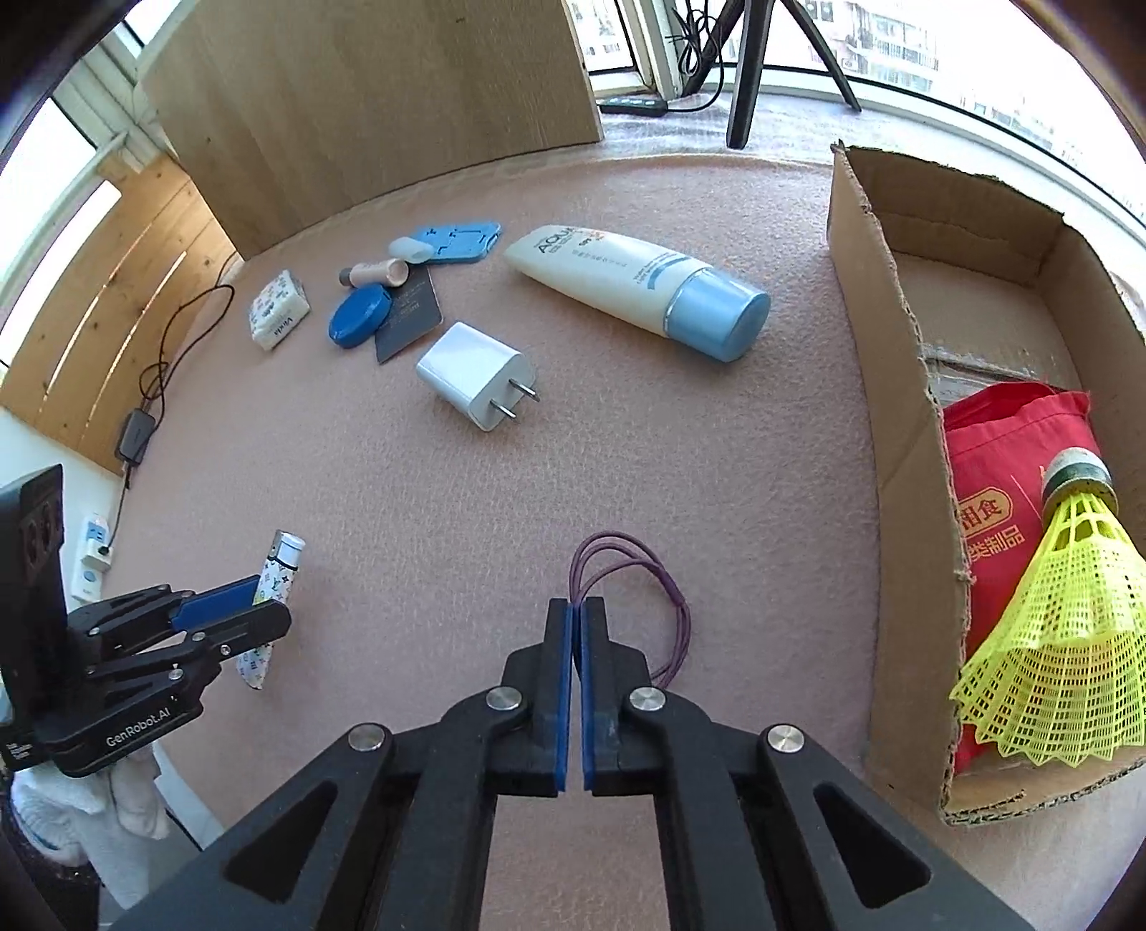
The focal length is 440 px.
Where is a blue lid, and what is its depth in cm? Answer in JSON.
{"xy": [361, 316], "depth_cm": 24.8}
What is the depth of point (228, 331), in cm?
36.8
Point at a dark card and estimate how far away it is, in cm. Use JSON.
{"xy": [412, 323], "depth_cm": 24.1}
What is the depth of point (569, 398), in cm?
19.3
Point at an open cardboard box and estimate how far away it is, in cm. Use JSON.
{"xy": [903, 402], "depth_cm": 10.7}
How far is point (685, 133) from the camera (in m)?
0.26
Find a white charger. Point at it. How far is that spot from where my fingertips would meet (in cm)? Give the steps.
Where the fingertips would meet: pixel (578, 618), depth ≈ 12.9 cm
White charger: pixel (477, 377), depth ≈ 18.2 cm
Ahead = object depth - fingertip depth = 18.2 - 12.9 = 5.3 cm
Right of the fingertips ≈ -4.3 cm
Down from the fingertips ≈ -8.8 cm
Distance = √(ahead² + right² + down²) = √(5.3² + (-4.3)² + (-8.8)²) = 11.1 cm
